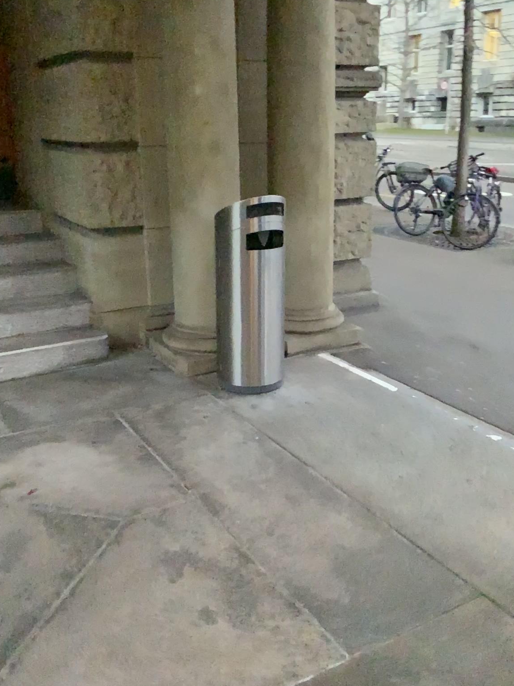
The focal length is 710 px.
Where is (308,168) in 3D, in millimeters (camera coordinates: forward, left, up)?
(4233, -313, 1051)

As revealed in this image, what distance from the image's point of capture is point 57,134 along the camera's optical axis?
4.23 m

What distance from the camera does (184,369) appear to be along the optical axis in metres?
4.03

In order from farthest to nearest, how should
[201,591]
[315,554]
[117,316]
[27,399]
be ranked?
1. [117,316]
2. [27,399]
3. [315,554]
4. [201,591]

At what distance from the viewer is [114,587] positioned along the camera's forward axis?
2.28 m

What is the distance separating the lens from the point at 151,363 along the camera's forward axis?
420 cm

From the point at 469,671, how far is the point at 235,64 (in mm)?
3147

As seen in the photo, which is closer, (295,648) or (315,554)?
(295,648)

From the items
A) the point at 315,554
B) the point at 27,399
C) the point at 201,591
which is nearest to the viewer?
the point at 201,591

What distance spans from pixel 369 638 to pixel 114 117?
3290 millimetres

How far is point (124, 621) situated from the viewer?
2131mm

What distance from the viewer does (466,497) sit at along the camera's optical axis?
277 cm

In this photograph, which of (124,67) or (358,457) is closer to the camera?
(358,457)

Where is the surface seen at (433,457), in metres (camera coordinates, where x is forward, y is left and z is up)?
(3.09, -0.76, -0.49)

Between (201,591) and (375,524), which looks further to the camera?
(375,524)

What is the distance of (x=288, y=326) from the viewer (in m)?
4.53

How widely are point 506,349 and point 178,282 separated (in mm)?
2354

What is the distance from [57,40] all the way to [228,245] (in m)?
1.71

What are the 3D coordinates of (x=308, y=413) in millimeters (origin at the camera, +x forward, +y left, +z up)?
(3542, -257, -347)

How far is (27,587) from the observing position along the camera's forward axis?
90.2 inches

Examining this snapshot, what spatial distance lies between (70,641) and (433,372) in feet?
9.84

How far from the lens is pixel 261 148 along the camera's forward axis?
4157 millimetres

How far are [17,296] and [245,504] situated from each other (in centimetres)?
248
